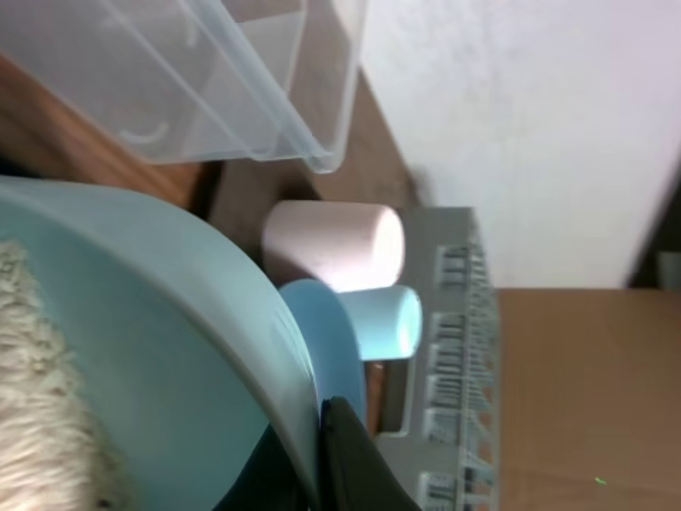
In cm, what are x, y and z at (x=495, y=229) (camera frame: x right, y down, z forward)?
(29.2, -4.9, 88.6)

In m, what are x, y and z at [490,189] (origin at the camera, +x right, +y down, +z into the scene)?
(0.240, -0.106, 0.755)

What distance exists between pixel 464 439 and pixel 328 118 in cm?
44.8

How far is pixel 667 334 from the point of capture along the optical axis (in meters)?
1.08

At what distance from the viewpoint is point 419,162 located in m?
0.70

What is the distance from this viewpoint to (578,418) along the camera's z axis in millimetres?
1075

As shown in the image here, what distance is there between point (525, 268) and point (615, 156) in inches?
17.92

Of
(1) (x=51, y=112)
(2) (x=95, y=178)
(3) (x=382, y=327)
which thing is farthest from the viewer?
(3) (x=382, y=327)

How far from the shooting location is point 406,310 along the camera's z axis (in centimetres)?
36.2

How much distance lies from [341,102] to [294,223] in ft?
0.42

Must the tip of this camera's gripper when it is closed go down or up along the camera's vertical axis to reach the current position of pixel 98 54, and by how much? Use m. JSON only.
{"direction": "up", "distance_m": 0.106}

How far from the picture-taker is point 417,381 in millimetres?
571

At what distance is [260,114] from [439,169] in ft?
1.89

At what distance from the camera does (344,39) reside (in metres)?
0.23

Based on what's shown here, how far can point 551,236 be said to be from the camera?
35.61 inches

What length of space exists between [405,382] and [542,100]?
37.8cm

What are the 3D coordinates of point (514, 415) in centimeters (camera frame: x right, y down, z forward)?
(41.5, 38.3, 112.2)

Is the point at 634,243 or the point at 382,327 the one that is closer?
the point at 382,327

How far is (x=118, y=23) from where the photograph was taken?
0.14 metres

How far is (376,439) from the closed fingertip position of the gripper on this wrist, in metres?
0.49

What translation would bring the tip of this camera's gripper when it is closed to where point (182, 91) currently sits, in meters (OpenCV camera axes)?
(-0.053, -0.095, 0.074)

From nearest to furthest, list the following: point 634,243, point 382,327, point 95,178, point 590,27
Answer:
point 95,178 → point 382,327 → point 590,27 → point 634,243

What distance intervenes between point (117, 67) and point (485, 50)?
1.415ft

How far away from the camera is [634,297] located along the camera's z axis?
44.91 inches

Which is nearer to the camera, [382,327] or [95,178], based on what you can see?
[95,178]

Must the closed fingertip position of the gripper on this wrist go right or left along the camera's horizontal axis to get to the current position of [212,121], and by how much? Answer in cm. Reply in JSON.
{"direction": "left", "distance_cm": 4.6}

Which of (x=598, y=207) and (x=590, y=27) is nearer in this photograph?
(x=590, y=27)
